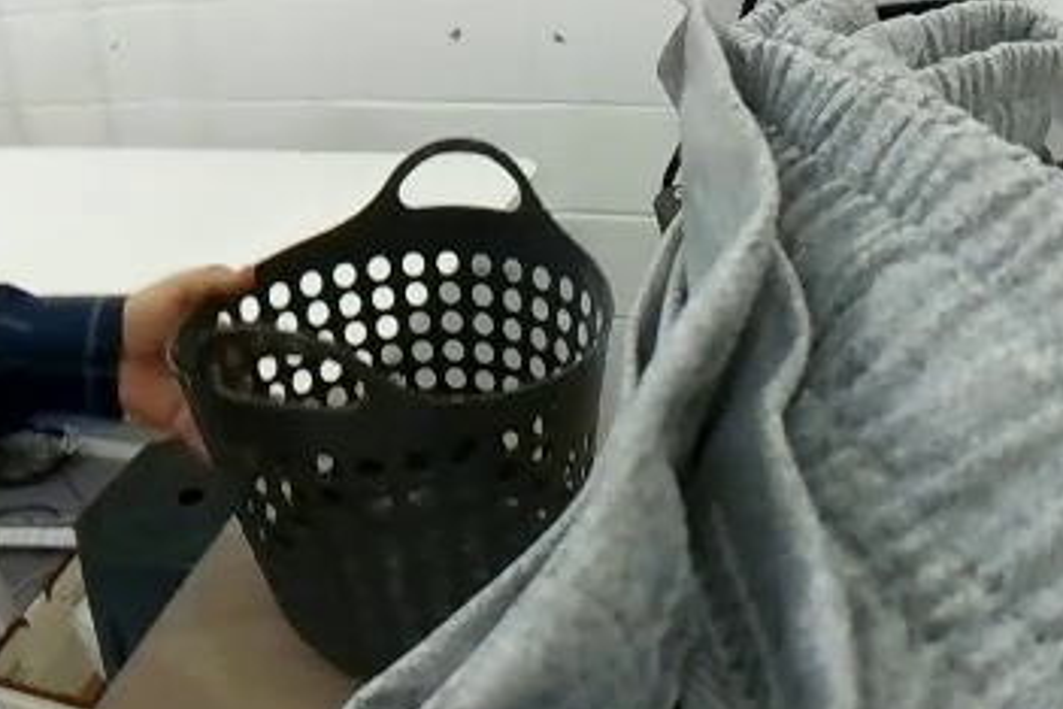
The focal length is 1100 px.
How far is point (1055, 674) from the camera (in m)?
0.094
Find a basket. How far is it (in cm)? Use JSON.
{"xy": [395, 395], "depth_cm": 47.7}
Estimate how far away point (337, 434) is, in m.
0.485
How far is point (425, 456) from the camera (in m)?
0.502
